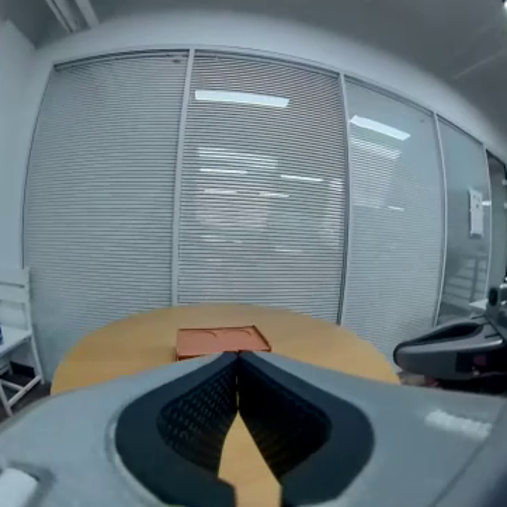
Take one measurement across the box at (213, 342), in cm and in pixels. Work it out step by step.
Actual span: about 25.5 cm
Endpoints: (175, 345), (268, 340)
Apparent span = sqrt((268 - 175)^2 + (345 - 340)^2) = 93 px
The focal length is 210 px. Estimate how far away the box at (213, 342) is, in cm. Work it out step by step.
Distance from the camera = focal length * actual span / apparent span = 210 * 25.5 / 93 = 57.6 cm
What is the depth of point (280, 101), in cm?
124.3
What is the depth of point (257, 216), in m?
1.26
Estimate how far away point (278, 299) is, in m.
1.30
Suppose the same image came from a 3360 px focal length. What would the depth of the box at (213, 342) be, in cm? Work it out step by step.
Distance from the camera = focal length * actual span / apparent span = 3360 * 25.5 / 93 = 921.3 cm
